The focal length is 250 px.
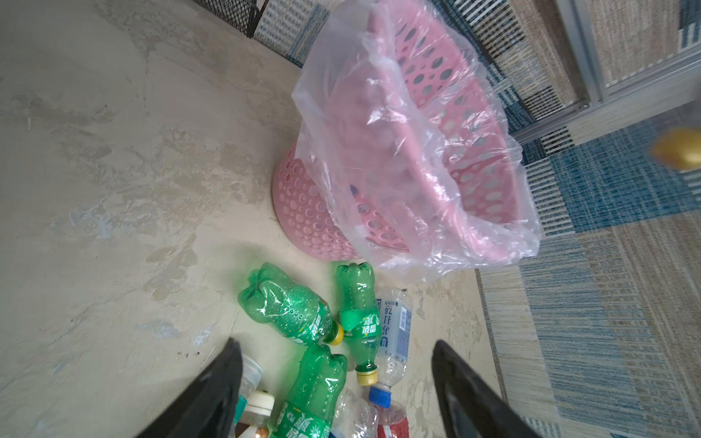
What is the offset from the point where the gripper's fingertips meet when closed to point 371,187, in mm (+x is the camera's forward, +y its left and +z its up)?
(109, -29, 69)

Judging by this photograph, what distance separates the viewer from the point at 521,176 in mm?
307

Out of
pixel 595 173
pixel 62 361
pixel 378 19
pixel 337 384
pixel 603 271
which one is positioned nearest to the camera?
pixel 378 19

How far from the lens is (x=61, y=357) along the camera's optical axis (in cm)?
21.1

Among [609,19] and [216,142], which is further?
[609,19]

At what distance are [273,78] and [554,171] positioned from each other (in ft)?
2.505

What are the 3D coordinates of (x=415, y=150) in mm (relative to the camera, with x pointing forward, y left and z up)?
(167, -53, 39)

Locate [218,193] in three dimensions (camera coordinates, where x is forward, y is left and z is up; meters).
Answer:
(0.333, 0.161, 0.023)

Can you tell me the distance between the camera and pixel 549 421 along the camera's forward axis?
1.958 ft

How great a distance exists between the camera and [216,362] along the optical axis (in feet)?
0.288

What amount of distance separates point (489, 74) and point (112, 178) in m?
0.726

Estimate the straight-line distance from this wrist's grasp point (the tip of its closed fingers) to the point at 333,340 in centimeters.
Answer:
28.0

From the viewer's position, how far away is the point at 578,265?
1.988 feet

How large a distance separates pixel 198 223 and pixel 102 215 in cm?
8.7

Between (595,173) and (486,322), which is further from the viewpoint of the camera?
(486,322)

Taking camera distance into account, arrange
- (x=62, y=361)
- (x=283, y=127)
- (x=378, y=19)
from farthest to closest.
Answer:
(x=283, y=127)
(x=62, y=361)
(x=378, y=19)

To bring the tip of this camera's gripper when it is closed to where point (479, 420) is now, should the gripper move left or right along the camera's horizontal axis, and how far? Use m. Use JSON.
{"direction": "right", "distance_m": 0.042}

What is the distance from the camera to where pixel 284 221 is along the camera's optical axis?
1.174ft

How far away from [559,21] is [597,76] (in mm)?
187

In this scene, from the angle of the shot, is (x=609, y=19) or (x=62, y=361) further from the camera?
(x=609, y=19)

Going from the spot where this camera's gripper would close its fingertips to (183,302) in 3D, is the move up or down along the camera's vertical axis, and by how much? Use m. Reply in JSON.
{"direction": "down", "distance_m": 0.045}

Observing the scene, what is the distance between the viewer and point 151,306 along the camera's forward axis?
0.844 feet

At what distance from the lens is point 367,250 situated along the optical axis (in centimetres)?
24.4

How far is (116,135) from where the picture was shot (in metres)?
0.279

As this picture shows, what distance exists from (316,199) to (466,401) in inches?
8.99

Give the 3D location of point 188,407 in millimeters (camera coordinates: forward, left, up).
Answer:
(63, 38, -47)

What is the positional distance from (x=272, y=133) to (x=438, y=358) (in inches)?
15.54
